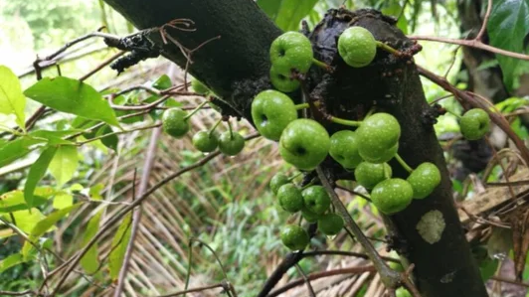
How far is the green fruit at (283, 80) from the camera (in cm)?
34.1
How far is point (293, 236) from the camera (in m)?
0.457
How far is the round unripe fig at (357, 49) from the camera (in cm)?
31.9
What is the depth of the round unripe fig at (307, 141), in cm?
30.4
